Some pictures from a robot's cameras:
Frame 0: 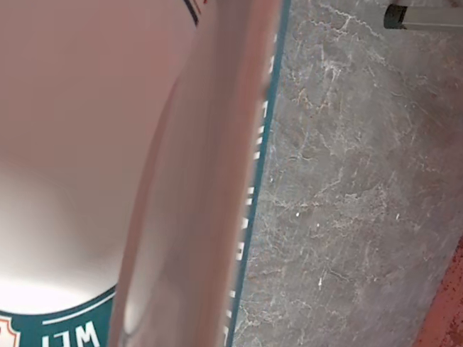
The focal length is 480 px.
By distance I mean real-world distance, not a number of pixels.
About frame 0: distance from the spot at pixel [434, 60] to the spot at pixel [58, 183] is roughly 15.9 inches
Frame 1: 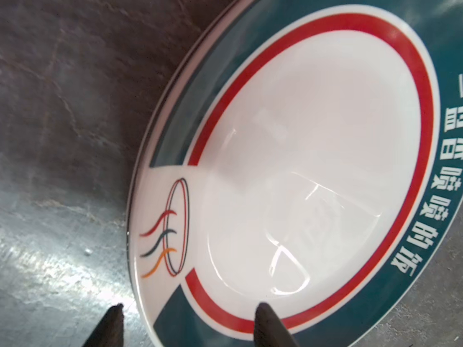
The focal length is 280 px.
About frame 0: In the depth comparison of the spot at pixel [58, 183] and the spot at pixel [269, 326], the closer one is the spot at pixel [58, 183].
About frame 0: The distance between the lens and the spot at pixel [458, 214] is 28.1 inches.
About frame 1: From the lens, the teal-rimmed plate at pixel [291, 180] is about 5.8 inches away.
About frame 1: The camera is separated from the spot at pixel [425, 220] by 7.8 inches.
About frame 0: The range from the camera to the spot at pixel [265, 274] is 14.1 inches.
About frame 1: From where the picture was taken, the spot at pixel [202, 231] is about 5.0 inches away.
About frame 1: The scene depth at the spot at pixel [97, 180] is 4.3 inches.
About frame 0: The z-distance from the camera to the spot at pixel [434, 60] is 19.0 inches.
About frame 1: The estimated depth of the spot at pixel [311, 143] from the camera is 5.7 inches.
